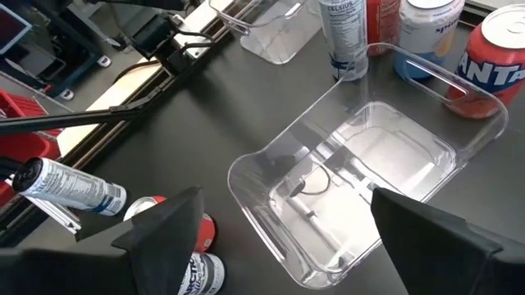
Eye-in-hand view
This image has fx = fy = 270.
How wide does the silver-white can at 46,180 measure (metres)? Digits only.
0.056
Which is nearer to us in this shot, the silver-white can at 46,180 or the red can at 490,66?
red can
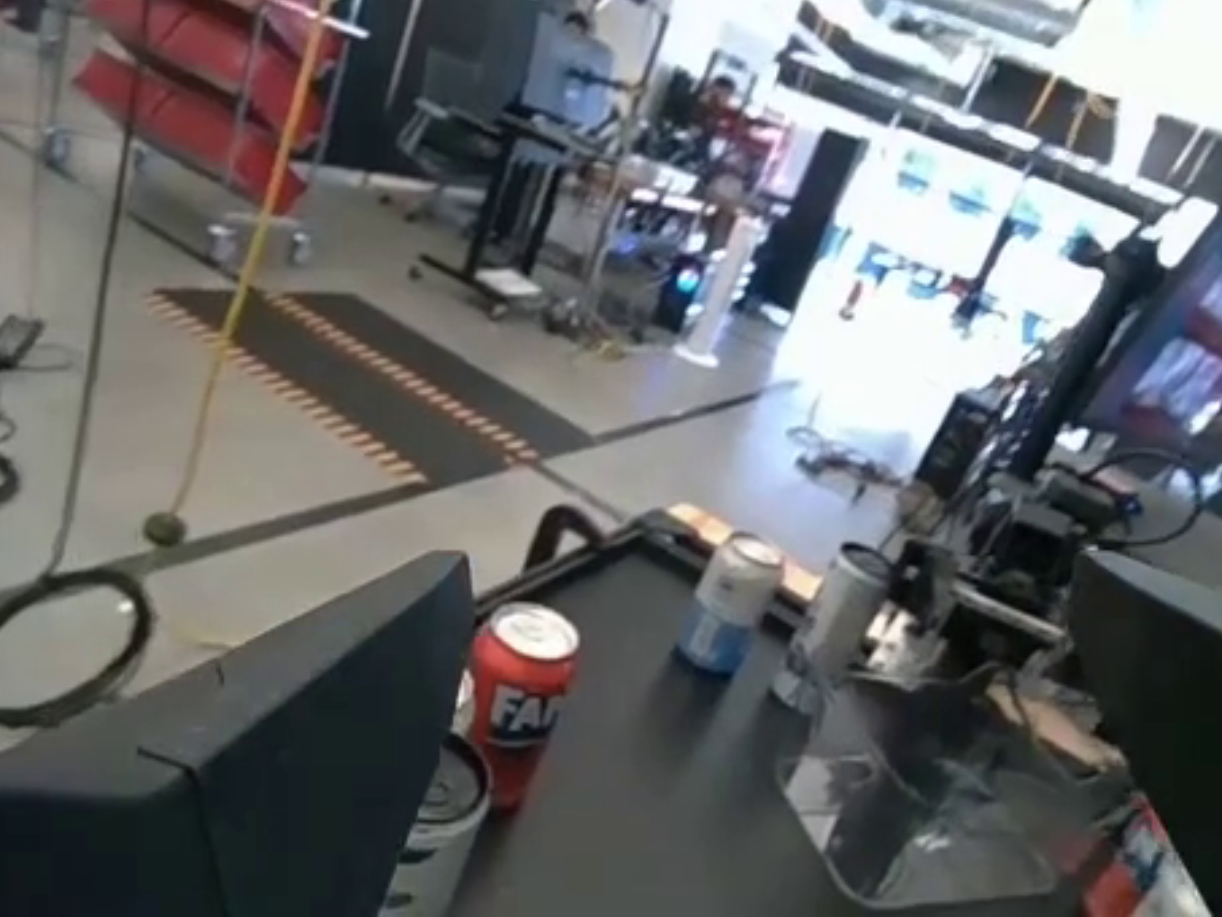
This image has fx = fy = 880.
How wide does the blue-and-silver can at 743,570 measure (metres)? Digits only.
0.066
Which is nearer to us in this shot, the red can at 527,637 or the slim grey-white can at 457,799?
slim grey-white can
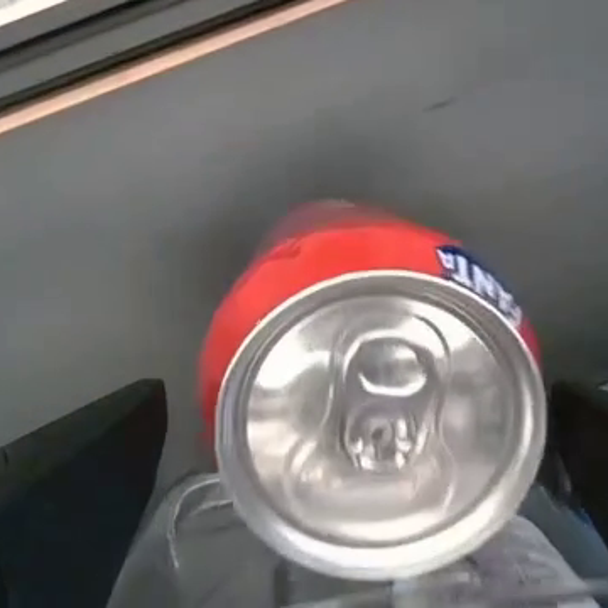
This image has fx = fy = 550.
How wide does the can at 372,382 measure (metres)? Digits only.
0.061
